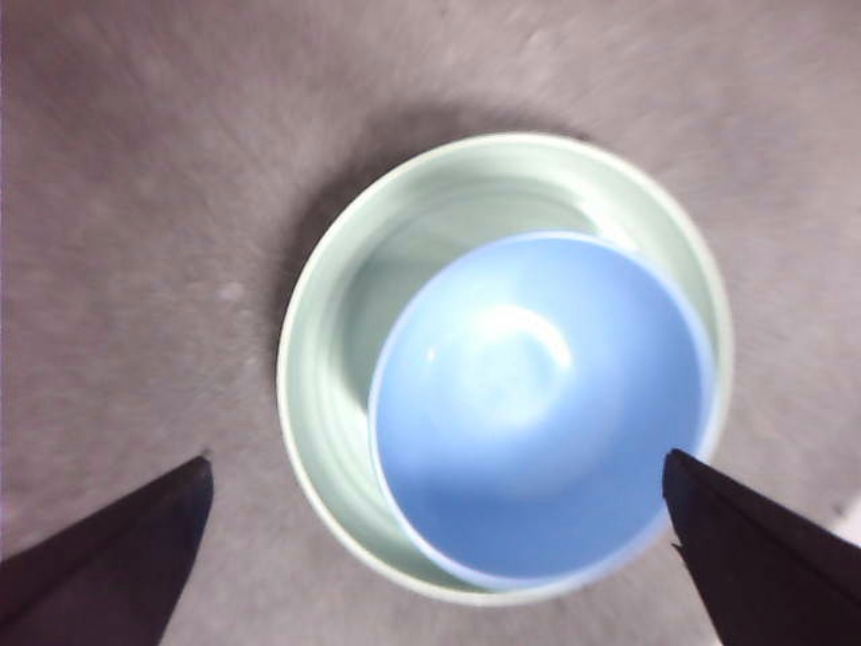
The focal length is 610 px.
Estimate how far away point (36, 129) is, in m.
0.236
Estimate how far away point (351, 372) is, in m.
0.265
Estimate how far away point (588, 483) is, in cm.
26.4
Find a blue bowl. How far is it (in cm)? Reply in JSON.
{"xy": [542, 376], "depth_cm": 28.4}
